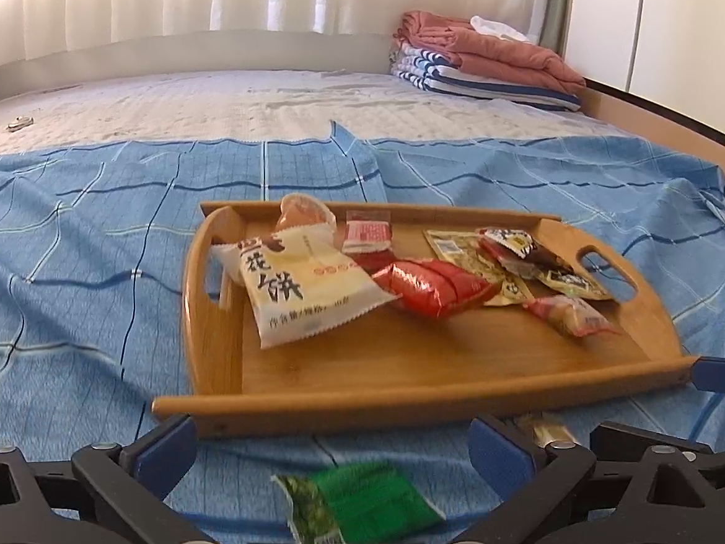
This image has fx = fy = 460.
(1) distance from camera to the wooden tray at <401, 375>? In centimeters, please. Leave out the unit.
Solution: 27.1
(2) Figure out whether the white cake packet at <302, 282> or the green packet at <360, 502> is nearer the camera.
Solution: green packet
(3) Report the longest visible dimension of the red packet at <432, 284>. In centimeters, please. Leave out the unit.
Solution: 7.0
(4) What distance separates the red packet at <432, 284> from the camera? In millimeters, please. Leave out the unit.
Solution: 285
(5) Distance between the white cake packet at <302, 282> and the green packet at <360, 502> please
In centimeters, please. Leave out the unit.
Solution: 15.0
